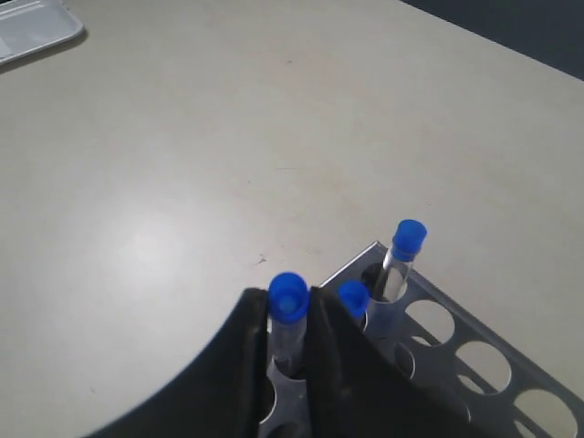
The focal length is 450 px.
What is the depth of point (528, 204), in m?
0.343
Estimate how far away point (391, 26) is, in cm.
56.1
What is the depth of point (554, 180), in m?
0.359
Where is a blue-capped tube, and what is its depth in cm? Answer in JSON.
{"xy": [411, 234], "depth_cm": 18.0}
